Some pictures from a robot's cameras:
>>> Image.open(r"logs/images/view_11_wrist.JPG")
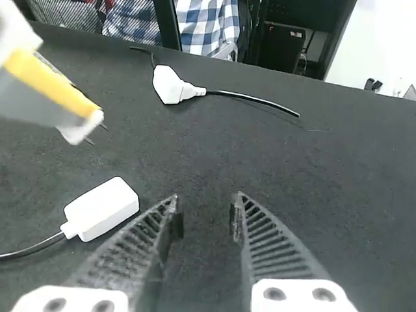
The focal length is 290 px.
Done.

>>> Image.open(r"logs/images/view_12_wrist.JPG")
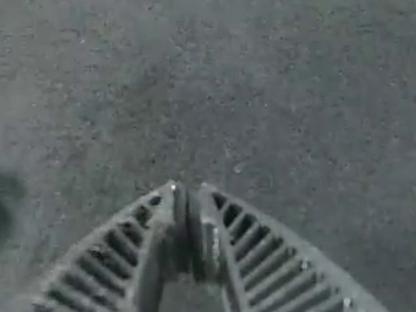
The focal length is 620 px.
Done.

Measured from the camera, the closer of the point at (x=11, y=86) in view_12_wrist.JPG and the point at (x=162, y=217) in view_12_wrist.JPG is the point at (x=162, y=217) in view_12_wrist.JPG.
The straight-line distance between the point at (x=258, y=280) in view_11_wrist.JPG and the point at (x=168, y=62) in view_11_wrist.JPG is 36.6cm.
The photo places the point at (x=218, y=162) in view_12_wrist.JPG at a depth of 22.4cm.
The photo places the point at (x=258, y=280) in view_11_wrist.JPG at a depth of 8.5cm.
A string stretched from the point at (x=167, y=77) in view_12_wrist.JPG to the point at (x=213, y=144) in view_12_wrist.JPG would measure 3.6cm.
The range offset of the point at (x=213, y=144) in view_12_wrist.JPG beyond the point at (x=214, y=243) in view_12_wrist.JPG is 10.8cm.
